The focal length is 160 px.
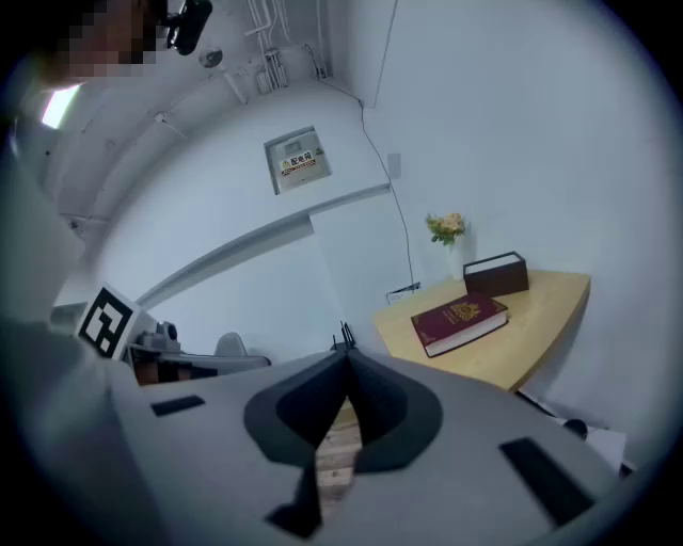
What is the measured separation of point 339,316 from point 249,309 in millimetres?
733

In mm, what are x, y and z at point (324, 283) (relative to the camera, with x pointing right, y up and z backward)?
(-149, -89, -1185)

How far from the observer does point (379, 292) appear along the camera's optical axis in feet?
3.799

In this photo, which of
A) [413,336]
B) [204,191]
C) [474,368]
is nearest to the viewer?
[474,368]

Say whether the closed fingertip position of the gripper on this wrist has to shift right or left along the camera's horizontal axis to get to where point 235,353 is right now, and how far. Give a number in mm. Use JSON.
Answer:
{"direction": "left", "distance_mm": 738}

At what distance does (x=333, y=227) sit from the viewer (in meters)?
1.129

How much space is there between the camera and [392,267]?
1.155 metres

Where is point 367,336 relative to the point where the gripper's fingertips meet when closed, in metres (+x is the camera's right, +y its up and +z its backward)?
(0.178, -0.443, -1.055)

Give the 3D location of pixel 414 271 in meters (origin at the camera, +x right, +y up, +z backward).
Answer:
(0.529, -0.002, -1.165)

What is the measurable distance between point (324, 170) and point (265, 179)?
1.542 feet

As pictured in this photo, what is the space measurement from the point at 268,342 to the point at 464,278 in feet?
4.463

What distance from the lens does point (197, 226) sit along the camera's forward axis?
1.044 meters

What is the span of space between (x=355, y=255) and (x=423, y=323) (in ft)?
2.622

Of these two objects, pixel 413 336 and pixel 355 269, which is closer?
pixel 413 336

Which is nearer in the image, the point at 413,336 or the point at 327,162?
the point at 413,336

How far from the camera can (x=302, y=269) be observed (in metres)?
1.179

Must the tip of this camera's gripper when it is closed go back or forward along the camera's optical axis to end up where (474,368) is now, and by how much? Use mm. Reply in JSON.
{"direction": "forward", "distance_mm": 126}

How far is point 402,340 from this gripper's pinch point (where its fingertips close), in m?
0.400

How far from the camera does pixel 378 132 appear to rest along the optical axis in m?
1.014

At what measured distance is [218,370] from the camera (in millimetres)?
97

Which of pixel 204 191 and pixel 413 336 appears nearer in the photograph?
pixel 413 336

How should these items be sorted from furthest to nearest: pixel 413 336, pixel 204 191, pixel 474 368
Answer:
pixel 204 191, pixel 413 336, pixel 474 368

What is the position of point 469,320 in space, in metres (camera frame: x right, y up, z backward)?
(0.291, -0.116, -0.314)

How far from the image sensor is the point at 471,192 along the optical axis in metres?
0.563

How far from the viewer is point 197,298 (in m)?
1.140

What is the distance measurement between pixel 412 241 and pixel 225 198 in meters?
1.514

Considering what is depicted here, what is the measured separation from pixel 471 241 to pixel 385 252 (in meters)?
0.578
